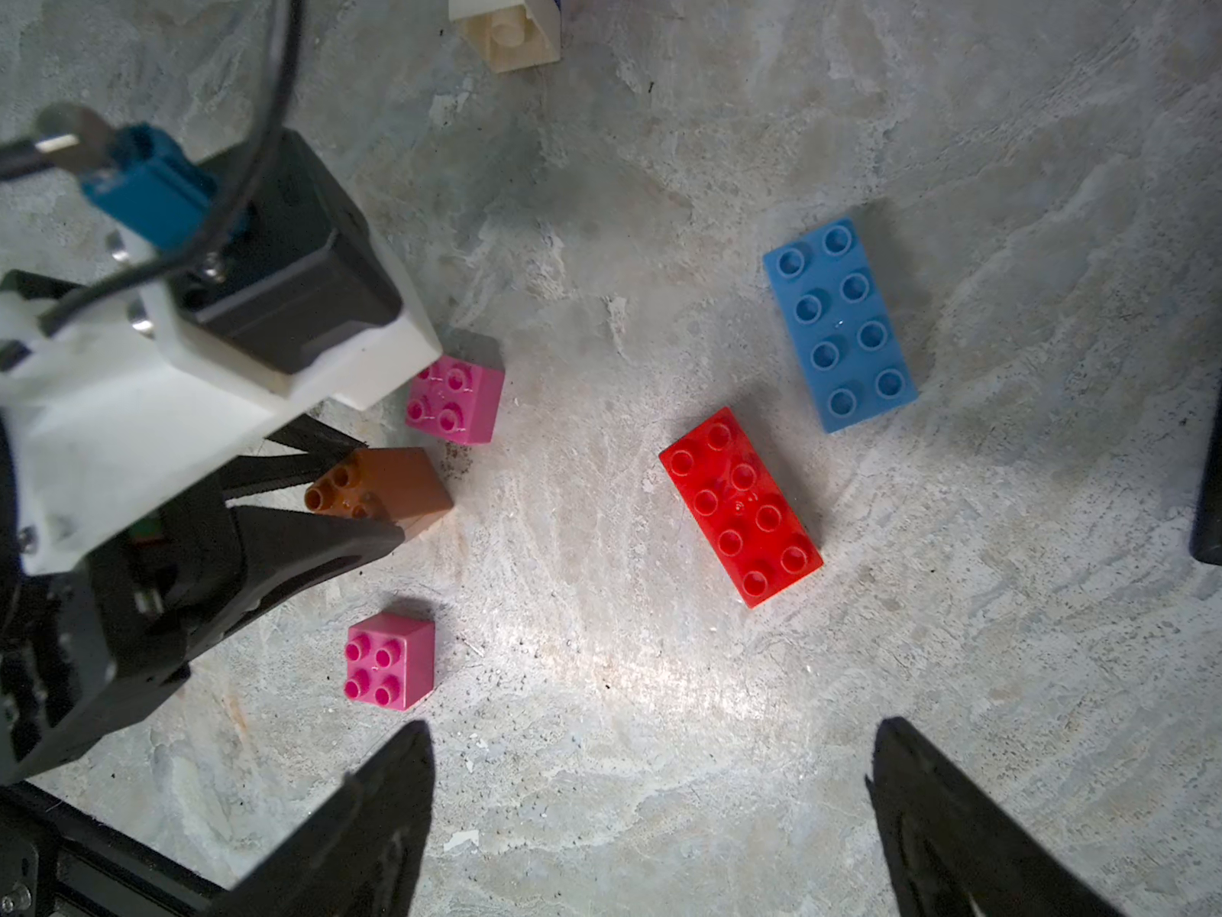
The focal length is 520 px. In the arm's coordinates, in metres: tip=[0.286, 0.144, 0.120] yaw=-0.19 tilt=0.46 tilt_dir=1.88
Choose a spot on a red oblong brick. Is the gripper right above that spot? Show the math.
Red oblong brick: pixel (740, 510)
Spot straight below the gripper: (715, 569)
Gap right in the picture: about 0.010 m
Gap up in the picture: about 0.026 m
Picture right, in the arm's axes = (cos(yaw), sin(yaw)) = (cos(-0.19), sin(-0.19)) = (0.982, -0.189)
Picture up, in the arm's axes = (-sin(yaw), cos(yaw)) = (0.189, 0.982)
Move = gap right * picture right + gap up * picture up = 0.010 * (0.982, -0.189) + 0.026 * (0.189, 0.982) = (0.015, 0.024) m
New position = tip + move = (0.286, 0.144) + (0.015, 0.024) = (0.301, 0.168) m
Distance to move = sqrt(0.015^2 + 0.024^2) = 0.028 m
Lined up (within 0.02 m)? 0.028 >= 0.02, so no
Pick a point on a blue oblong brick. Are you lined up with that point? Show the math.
Blue oblong brick: pixel (839, 326)
Spot straight below the gripper: (715, 569)
Gap right in the picture: about 0.042 m
Gap up in the picture: about 0.085 m
Picture right, in the arm's axes = (cos(yaw), sin(yaw)) = (cos(-0.19), sin(-0.19)) = (0.982, -0.189)
Picture up, in the arm's axes = (-sin(yaw), cos(yaw)) = (0.189, 0.982)
Move = gap right * picture right + gap up * picture up = 0.042 * (0.982, -0.189) + 0.085 * (0.189, 0.982) = (0.057, 0.076) m
New position = tip + move = (0.286, 0.144) + (0.057, 0.076) = (0.343, 0.220) m
Distance to move = sqrt(0.057^2 + 0.076^2) = 0.095 m
Lined up (within 0.02 m)? 0.095 >= 0.02, so no
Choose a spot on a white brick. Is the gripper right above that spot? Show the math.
White brick: pixel (511, 32)
Spot straight below the gripper: (715, 569)
Gap right in the picture: about -0.080 m
Gap up in the picture: about 0.193 m
Picture right, in the arm's axes = (cos(yaw), sin(yaw)) = (cos(-0.19), sin(-0.19)) = (0.982, -0.189)
Picture up, in the arm's axes = (-sin(yaw), cos(yaw)) = (0.189, 0.982)
Move = gap right * picture right + gap up * picture up = -0.080 * (0.982, -0.189) + 0.193 * (0.189, 0.982) = (-0.042, 0.205) m
New position = tip + move = (0.286, 0.144) + (-0.042, 0.205) = (0.244, 0.349) m
Distance to move = sqrt((-0.042)^2 + 0.205^2) = 0.209 m
Lined up (within 0.02 m)? 0.209 >= 0.02, so no
